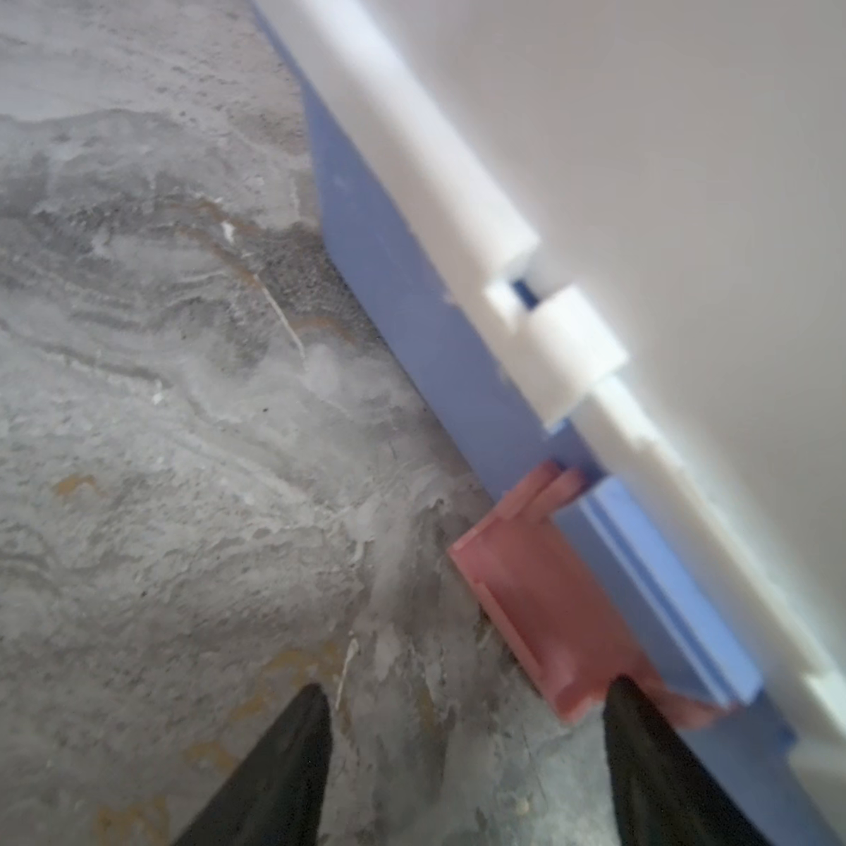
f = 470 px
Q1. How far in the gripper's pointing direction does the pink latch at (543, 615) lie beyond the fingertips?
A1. The along-axis distance from the fingertips to the pink latch at (543, 615) works out to 18 mm.

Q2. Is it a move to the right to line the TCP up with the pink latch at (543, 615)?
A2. yes

